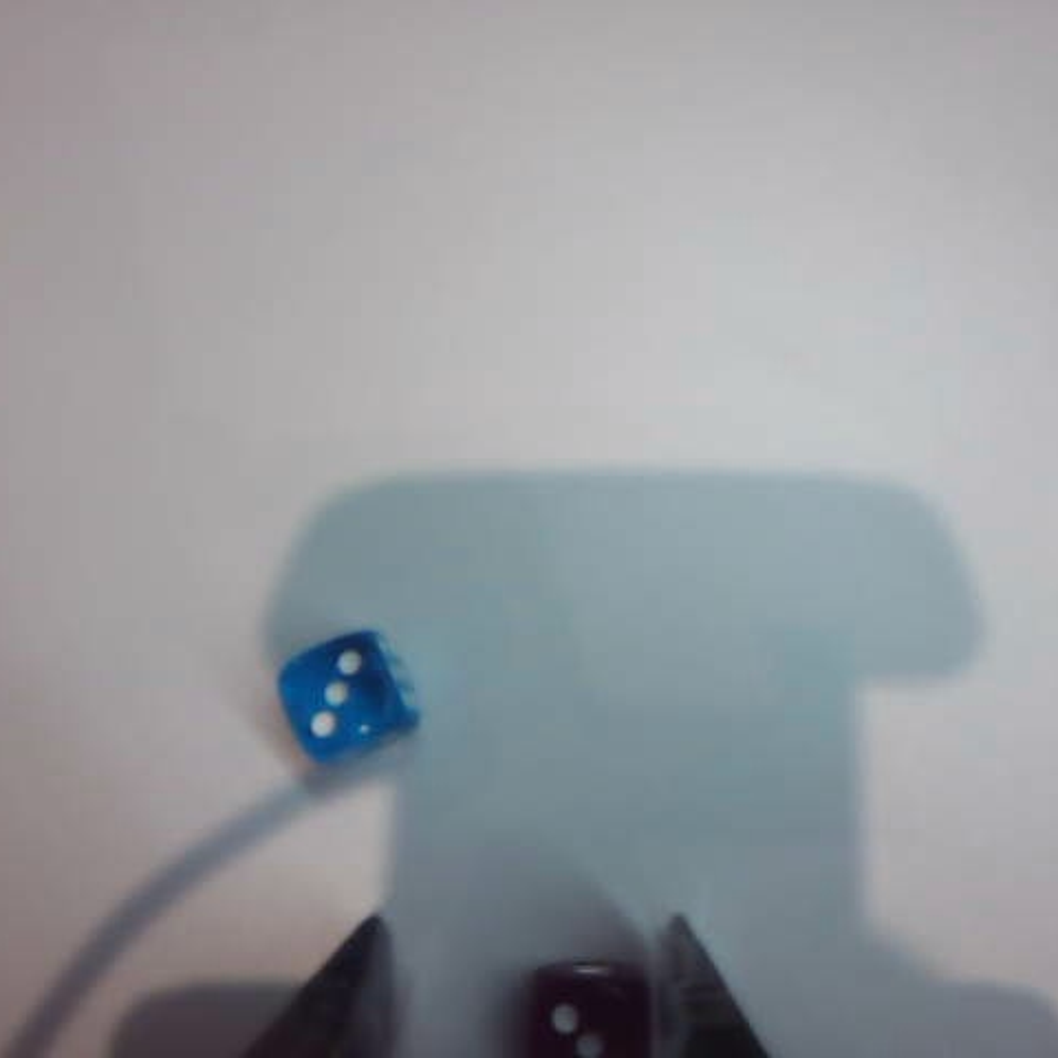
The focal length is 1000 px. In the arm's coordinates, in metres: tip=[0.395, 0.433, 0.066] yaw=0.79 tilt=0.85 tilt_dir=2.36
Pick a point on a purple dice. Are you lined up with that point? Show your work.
Purple dice: pixel (580, 1008)
Going straight down, the gripper lands at: (543, 903)
Error right in the picture ≈ 0.005 m
Error up in the picture ≈ -0.009 m
Picture right, in the arm's axes = (cos(yaw), sin(yaw)) = (cos(0.79), sin(0.79)) = (0.704, 0.710)
Picture up, in the arm's axes = (-sin(yaw), cos(yaw)) = (-0.710, 0.704)
Move = error right * picture right + error up * picture up = 0.005 * (0.704, 0.710) + (-0.009) * (-0.710, 0.704) = (0.010, -0.003) m
New position = tip + move = (0.395, 0.433) + (0.010, -0.003) = (0.405, 0.430) m
Distance to move = sqrt(0.010^2 + (-0.003)^2) = 0.010 m
Lined up (within 0.02 m)? 0.010 < 0.02, so yes
